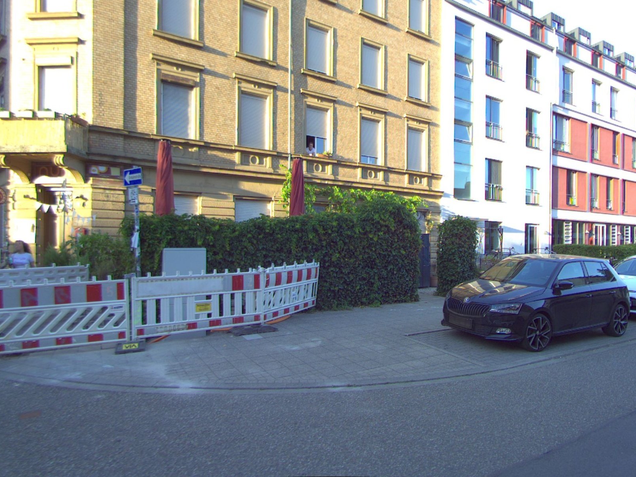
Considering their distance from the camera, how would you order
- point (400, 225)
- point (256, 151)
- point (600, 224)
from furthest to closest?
point (600, 224), point (256, 151), point (400, 225)

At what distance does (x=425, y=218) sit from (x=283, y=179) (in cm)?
844

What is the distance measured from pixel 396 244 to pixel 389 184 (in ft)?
29.9

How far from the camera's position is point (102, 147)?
43.2ft

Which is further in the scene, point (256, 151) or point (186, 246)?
point (256, 151)

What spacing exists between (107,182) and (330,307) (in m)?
8.91

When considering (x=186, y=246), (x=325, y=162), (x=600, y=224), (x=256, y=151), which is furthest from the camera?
(x=600, y=224)

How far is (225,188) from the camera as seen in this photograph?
15230 mm

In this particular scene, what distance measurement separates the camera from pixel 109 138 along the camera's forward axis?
1330 centimetres

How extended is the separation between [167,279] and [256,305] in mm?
1596

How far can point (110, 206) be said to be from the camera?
13299 millimetres

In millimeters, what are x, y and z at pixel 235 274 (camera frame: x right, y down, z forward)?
(-1452, 611, 6930)

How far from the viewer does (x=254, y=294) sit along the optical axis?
23.3 feet

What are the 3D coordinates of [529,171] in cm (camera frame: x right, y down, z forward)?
(1373, -415, 2493)

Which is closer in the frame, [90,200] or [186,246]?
[186,246]

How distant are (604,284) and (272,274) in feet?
20.3

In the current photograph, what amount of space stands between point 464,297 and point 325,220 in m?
3.80

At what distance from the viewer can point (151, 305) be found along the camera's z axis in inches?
248

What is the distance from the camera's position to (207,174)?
14.9 m

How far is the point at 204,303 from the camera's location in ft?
22.0

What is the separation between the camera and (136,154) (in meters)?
13.7

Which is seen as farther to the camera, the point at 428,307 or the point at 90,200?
the point at 90,200

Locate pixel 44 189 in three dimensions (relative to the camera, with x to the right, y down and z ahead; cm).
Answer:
(-919, -157, 1351)
